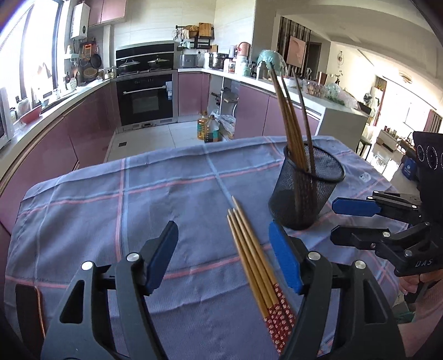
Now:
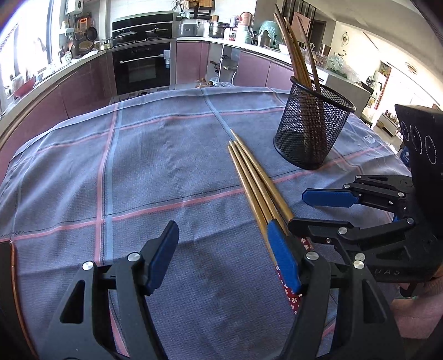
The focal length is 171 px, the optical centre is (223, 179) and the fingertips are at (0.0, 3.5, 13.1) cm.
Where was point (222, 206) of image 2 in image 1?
[222, 273]
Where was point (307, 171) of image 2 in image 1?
[297, 232]
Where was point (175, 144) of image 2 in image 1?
[180, 214]
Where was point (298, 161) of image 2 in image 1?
[290, 223]
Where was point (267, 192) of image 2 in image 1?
[259, 259]
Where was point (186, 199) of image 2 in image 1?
[193, 268]
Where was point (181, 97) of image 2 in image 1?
[183, 156]
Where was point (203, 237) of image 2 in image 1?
[207, 298]
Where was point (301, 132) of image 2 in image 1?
[293, 200]
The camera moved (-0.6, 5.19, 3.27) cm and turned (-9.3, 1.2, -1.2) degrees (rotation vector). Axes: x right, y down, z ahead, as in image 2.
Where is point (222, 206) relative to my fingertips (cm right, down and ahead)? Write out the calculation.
Match in image 1: (222, 273)
Lens distortion: too large to triangulate
Depth ~ 15.1 cm
Right of the camera = (x - centre x) * depth / focal length = (222 - 223) * 15.1 / 171 = -0.1 cm
Down from the camera = (y - centre y) * depth / focal length = (206 - 179) * 15.1 / 171 = 2.4 cm
From the fingertips = (right, down, depth) - fingertips = (-0.1, 2.4, 15.1) - (0.0, 3.5, 13.1) = (-0.1, -1.1, 2.0) cm
If I closed now, would that point be between the fingertips? no
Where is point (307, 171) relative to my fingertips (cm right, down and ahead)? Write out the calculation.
Match in image 1: (297, 232)
Lens distortion: too large to triangulate
Depth ~ 19.9 cm
Right of the camera ~ 10.7 cm
Down from the camera ~ -1.0 cm
From the fingertips = (right, down, depth) - fingertips = (10.7, -1.0, 19.9) - (0.0, 3.5, 13.1) = (10.7, -4.5, 6.8) cm
If I closed now, would that point be between the fingertips? no
